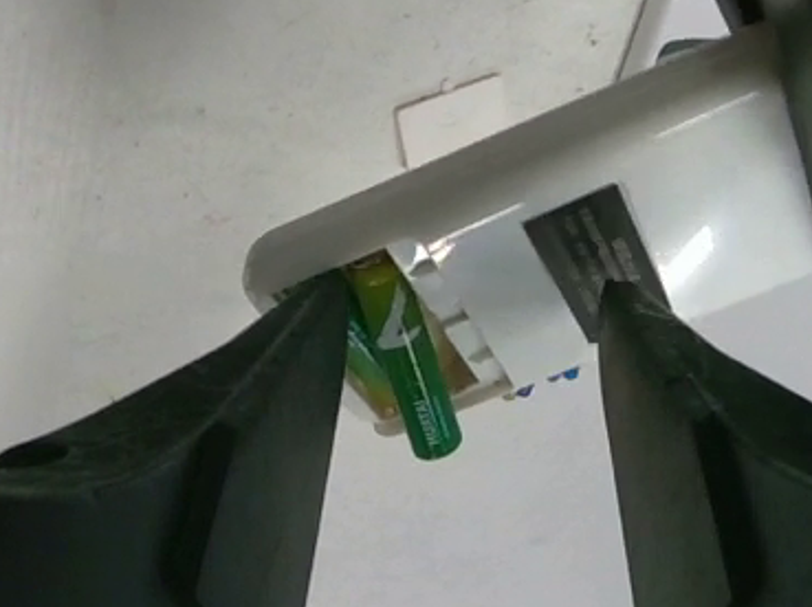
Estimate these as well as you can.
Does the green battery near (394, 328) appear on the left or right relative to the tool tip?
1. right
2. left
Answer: 2
